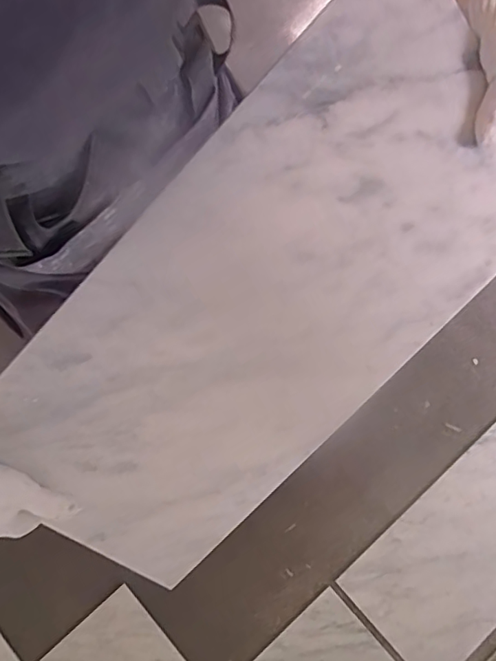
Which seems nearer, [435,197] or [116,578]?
[435,197]

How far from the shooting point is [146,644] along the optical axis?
42.01 inches

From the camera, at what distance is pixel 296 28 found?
1.765 m

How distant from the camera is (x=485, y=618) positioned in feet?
3.539

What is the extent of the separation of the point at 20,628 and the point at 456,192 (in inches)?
49.11

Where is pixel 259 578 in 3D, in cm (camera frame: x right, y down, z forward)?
(2.8, 59.1, 116.4)

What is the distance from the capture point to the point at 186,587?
3.732ft

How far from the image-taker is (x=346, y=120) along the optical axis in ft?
1.496

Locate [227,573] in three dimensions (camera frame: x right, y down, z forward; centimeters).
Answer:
(-4.9, 57.9, 116.2)

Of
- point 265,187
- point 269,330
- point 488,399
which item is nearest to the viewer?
point 265,187

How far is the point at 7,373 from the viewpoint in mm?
451

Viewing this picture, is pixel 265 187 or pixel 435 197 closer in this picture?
pixel 265 187

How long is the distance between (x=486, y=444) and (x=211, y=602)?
74.7cm

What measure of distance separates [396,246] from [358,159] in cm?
9.1

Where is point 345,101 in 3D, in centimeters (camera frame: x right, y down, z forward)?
(8.3, -19.1, 44.8)

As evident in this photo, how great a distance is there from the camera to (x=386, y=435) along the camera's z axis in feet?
4.024

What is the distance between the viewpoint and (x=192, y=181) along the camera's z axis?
43.7 cm

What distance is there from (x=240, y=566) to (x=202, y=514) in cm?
71.7

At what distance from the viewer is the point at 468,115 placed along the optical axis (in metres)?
0.476

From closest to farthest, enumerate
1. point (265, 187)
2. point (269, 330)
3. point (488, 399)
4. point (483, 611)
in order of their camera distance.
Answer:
point (265, 187) → point (269, 330) → point (483, 611) → point (488, 399)

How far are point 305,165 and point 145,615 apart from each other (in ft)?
3.449

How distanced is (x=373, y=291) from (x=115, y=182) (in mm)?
262
